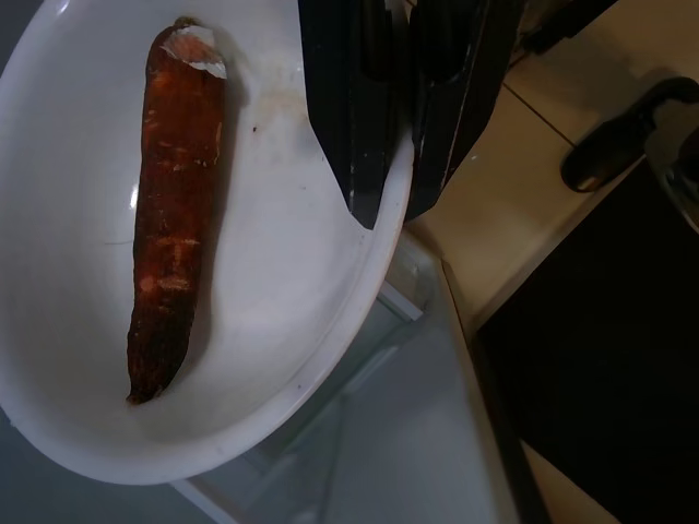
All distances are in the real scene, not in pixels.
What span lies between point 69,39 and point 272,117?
83 mm

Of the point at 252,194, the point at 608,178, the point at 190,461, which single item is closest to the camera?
the point at 190,461

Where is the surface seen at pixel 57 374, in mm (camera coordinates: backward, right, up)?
(-136, -93, -34)

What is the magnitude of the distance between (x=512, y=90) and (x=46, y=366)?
25.64 inches

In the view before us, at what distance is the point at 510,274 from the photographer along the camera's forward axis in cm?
68.0

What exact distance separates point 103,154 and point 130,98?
0.022 meters

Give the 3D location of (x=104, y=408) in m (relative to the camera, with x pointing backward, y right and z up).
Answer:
(-0.131, -0.075, -0.042)

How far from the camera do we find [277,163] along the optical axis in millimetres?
139

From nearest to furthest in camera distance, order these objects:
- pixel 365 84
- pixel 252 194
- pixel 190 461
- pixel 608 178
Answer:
pixel 365 84, pixel 190 461, pixel 252 194, pixel 608 178

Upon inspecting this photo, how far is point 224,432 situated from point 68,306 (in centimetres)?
9.6

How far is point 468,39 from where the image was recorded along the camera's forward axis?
0.206 feet

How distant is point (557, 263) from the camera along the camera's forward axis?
26.20 inches

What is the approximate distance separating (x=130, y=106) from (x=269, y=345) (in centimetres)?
9.9

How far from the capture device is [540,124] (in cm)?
62.6

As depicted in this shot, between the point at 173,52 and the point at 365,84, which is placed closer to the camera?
the point at 365,84

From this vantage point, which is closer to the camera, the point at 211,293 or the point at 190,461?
the point at 190,461

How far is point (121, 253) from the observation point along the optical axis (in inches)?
6.31

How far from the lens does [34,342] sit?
0.460 ft

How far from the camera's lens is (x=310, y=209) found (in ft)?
0.438

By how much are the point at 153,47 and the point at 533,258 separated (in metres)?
0.632

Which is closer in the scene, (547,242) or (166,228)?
(166,228)

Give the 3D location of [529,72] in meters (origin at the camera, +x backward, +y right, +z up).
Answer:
(-0.609, 0.255, 0.280)

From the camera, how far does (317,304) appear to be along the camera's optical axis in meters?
0.126
